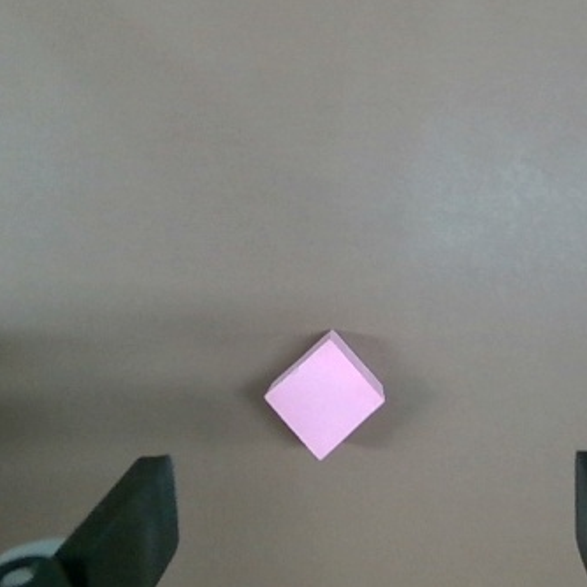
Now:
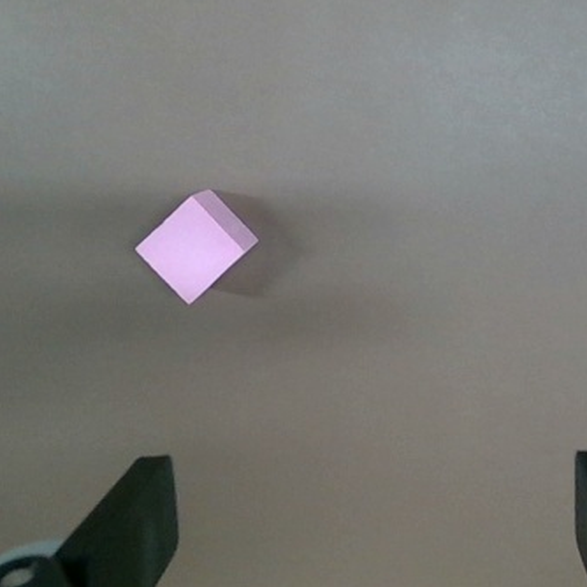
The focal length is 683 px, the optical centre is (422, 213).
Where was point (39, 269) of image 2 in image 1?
[138, 416]
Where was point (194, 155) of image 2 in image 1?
[318, 292]
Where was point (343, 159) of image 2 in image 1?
[476, 298]
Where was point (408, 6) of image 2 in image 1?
[545, 143]
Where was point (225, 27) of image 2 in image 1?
[359, 160]
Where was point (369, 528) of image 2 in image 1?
out of view
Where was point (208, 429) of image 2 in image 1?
out of view
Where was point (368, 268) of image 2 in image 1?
[498, 416]
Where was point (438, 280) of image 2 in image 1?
[573, 429]
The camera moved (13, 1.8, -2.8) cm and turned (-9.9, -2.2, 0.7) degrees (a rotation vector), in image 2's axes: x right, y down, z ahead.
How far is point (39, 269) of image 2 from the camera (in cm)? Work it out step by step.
Same point in image 1: (138, 416)
Lens distortion: small
Without the rotation = (138, 416) rotated by (9.9, 2.2, -0.7) degrees = (179, 294)
Shift in x = 179 - 39 = 140 px
Pixels from centre = 179 - 422 = -243 px
Depth = (focal length × move right - pixels from centre × move ahead) / shift = (683 × 13 - (-243) × (-2.8)) / 140 = (8879 - 680.4) / 140 = 8198.6 / 140 = 58.6 cm
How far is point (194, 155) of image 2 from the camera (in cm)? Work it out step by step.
Same point in image 1: (318, 292)
Lens distortion: small
Without the rotation = (318, 292) rotated by (9.9, 2.2, -0.7) degrees = (345, 175)
Shift in x = 345 - 194 = 151 px
Pixels from centre = 345 - 422 = -77 px
Depth = (focal length × move right - pixels from centre × move ahead) / shift = (683 × 13 - (-77) × (-2.8)) / 151 = (8879 - 215.6) / 151 = 8663.4 / 151 = 57.4 cm
